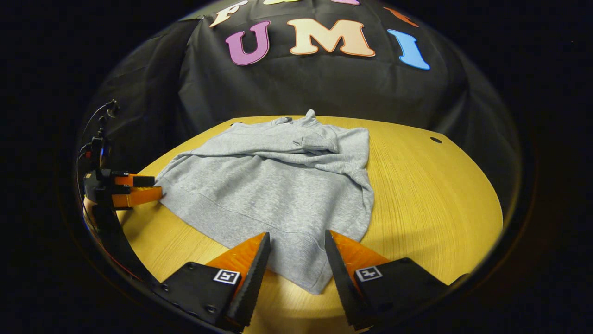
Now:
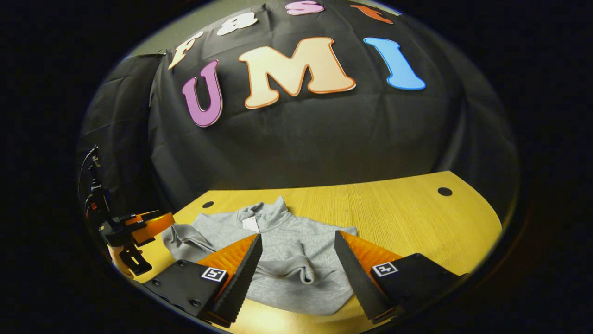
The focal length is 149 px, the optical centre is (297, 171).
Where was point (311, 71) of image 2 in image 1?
[344, 40]
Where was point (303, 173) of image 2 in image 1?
[325, 105]
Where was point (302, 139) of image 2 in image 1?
[330, 80]
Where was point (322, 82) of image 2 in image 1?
[351, 48]
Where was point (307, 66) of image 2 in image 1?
[342, 36]
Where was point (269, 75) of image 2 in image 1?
[312, 37]
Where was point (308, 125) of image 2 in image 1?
[336, 71]
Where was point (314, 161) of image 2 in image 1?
[336, 97]
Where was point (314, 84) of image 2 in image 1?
[345, 48]
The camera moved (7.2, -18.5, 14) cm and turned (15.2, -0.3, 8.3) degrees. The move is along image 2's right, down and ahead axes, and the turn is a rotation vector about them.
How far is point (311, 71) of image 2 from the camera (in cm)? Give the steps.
Match in image 1: (344, 40)
Lens distortion: too large to triangulate
Depth by eye ≈ 35.5 cm
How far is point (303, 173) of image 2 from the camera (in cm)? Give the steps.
Match in image 1: (325, 105)
Lens distortion: too large to triangulate
Depth by eye ≈ 52.3 cm
